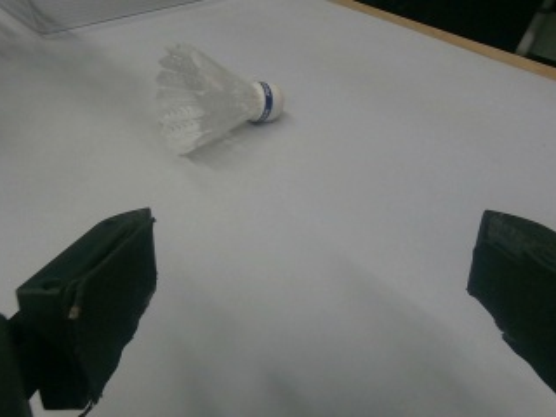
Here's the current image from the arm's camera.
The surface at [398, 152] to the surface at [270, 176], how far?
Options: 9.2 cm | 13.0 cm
9.2 cm
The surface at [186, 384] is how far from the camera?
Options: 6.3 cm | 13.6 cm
13.6 cm
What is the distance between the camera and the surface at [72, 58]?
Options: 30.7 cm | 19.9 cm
30.7 cm
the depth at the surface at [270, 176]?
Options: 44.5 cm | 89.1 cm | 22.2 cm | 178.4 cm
22.2 cm
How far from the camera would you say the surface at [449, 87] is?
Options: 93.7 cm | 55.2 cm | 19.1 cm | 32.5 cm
32.5 cm
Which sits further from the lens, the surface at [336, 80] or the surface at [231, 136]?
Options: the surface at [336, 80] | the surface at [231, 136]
the surface at [336, 80]
